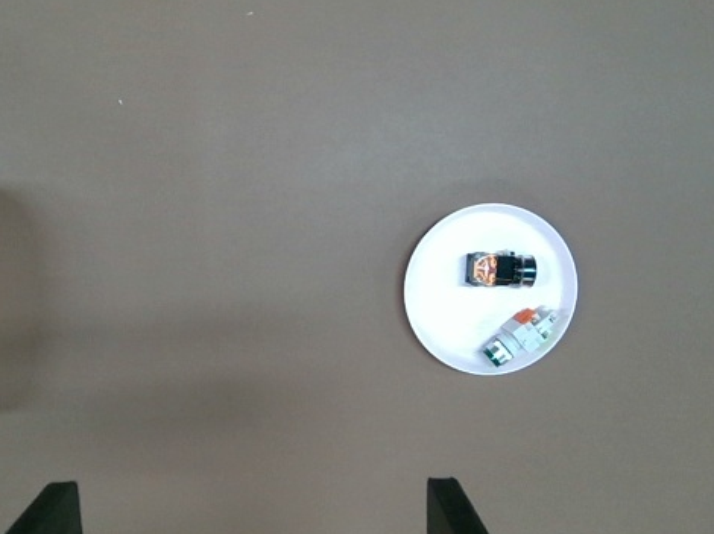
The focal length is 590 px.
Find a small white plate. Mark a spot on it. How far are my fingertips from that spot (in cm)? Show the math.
Where the fingertips would meet: at (253, 490), depth ≈ 16.4 cm
Small white plate: at (456, 316), depth ≈ 64.3 cm
Forward = object depth − fingertip depth = 64.3 − 16.4 = 47.9 cm
Right of the fingertips ≈ 19.1 cm
Down from the fingertips ≈ -1.7 cm
Total distance = √(forward² + right² + down²) = √(47.9² + 19.1² + (-1.7)²) = 51.6 cm
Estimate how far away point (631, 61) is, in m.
0.621
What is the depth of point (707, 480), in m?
0.662
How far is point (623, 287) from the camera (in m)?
0.643
